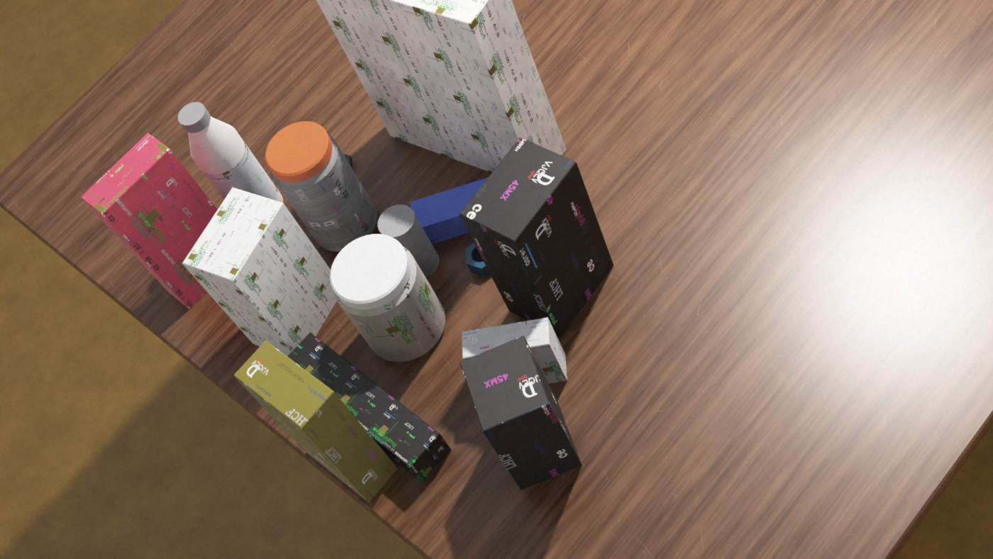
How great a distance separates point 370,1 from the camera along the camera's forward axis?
47.75 inches

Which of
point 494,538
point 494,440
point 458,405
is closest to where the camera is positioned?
point 494,440

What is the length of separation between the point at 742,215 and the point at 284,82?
0.591 m

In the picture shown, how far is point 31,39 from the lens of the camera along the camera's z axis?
3123 mm

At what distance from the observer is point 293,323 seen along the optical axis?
50.95 inches

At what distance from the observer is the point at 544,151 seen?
3.792 feet

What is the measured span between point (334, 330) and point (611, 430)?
32.1 centimetres

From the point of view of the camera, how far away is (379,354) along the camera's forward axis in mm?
1285

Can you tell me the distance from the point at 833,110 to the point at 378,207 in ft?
1.605

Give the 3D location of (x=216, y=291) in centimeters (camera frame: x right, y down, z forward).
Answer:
(-27.1, 1.1, 124.7)

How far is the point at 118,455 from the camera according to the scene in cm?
241.4

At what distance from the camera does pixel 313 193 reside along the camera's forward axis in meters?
1.291

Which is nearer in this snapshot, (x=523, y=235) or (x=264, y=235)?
(x=523, y=235)

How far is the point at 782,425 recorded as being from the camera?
1.148 metres

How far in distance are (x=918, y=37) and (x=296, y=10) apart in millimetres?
744

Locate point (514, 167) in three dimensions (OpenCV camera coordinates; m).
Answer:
(0.016, -0.101, 1.156)

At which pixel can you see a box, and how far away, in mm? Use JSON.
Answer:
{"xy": [154, 213], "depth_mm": 1297}

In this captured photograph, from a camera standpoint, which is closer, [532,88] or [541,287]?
[541,287]
